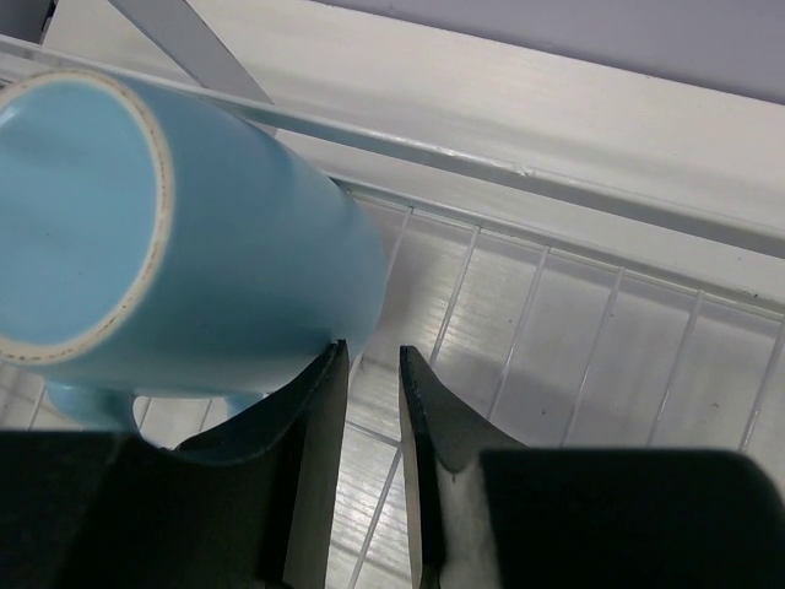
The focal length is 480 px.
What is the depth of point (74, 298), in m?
0.091
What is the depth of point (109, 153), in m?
0.091
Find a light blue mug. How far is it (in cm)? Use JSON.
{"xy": [180, 257], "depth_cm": 9.3}
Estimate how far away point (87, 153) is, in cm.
9.2
